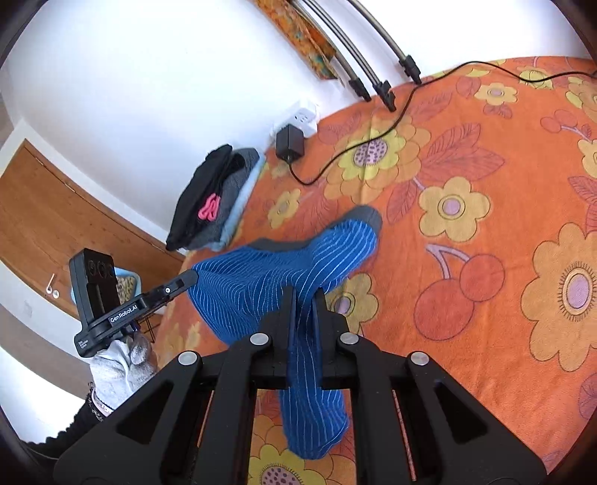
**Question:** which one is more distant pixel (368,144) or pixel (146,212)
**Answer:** pixel (146,212)

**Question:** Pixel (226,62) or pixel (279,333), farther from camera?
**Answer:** pixel (226,62)

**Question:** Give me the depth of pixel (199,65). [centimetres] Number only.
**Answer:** 37.8

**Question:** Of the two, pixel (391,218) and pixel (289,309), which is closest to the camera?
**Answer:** pixel (289,309)

